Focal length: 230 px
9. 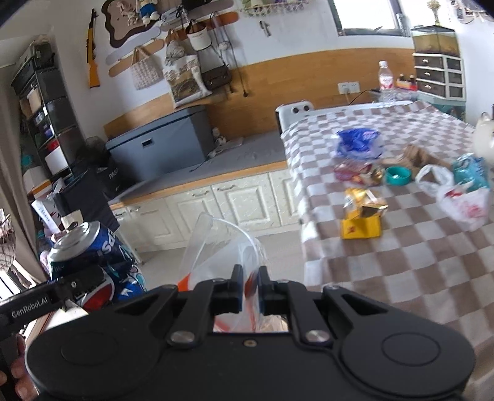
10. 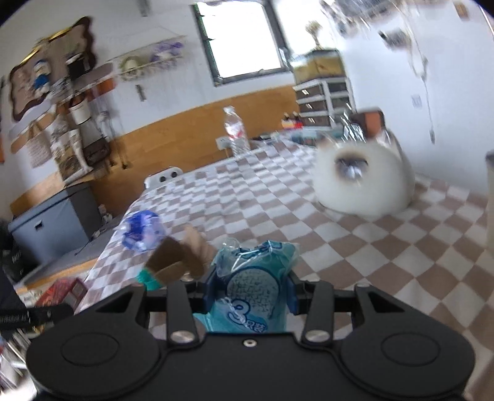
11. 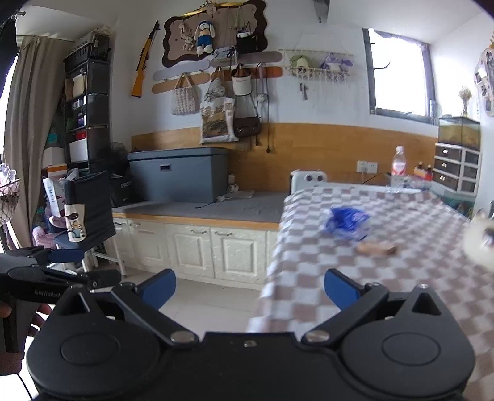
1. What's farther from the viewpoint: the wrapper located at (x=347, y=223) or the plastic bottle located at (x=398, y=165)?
the plastic bottle
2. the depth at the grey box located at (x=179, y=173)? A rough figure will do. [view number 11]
152 centimeters
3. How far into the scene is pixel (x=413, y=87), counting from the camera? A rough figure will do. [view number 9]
114 centimeters
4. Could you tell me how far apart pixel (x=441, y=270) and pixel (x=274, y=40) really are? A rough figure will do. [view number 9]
168 centimeters
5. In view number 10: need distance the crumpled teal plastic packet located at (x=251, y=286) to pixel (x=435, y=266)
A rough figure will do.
20 centimeters
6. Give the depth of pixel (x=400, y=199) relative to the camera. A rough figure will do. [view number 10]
27 centimeters
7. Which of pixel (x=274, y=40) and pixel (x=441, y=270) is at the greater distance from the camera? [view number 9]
pixel (x=274, y=40)
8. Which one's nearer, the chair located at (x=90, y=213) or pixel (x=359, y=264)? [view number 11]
pixel (x=359, y=264)
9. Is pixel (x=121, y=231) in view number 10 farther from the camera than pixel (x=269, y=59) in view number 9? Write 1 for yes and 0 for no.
0
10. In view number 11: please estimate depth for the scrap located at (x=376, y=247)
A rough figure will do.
43 centimeters
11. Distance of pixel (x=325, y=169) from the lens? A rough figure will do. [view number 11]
166 centimeters
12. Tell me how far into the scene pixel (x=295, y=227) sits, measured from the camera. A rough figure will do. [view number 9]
145 centimeters
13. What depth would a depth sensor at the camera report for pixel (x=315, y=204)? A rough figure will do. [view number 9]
37 centimeters
